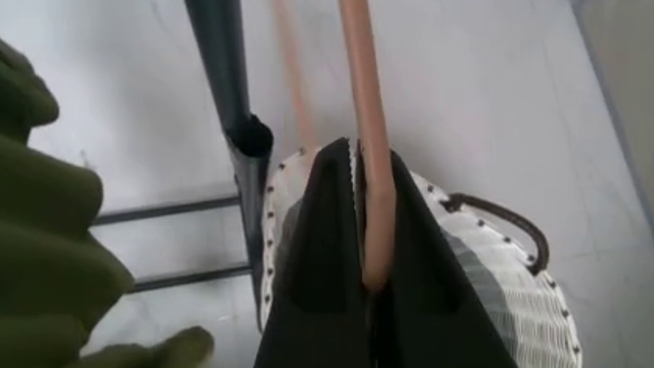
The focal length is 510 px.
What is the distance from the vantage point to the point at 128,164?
3.424 ft

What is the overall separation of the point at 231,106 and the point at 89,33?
0.96m

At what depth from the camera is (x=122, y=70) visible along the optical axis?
107.8cm

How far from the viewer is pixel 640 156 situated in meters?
1.19

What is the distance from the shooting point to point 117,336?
989mm

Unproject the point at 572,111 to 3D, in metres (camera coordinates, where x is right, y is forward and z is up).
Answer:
(0.586, 1.217, 0.174)

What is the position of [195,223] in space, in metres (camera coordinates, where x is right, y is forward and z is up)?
(-0.273, 1.044, -0.082)

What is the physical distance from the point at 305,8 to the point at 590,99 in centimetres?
72.4

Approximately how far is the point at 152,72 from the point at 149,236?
358mm

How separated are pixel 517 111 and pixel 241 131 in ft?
3.32

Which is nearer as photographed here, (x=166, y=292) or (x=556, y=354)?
(x=556, y=354)

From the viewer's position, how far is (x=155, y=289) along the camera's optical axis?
101.2 cm

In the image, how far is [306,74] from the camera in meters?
1.13

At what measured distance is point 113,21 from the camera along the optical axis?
109.6 centimetres

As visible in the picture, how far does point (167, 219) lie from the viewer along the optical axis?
1036 mm

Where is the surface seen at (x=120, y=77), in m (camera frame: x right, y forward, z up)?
(-0.449, 1.075, 0.233)

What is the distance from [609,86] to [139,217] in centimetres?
113.0

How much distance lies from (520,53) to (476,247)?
688 mm

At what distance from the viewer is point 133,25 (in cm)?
110.1

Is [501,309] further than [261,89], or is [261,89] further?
[261,89]

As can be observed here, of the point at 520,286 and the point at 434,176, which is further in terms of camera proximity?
the point at 434,176
